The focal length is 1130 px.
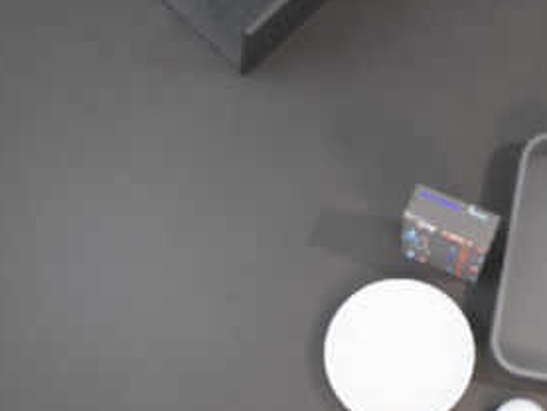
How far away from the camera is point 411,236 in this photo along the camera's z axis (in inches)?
45.11

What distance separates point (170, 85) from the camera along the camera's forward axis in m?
1.32

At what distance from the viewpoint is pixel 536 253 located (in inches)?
48.29

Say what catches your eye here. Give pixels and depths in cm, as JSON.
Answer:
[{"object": "box", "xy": [447, 232], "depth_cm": 108.0}, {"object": "bowl", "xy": [399, 354], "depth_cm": 121.4}]

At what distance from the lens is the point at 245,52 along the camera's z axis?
1.20 metres

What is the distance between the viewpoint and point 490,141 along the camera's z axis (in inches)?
49.91

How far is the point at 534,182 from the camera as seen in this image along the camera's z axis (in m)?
1.25
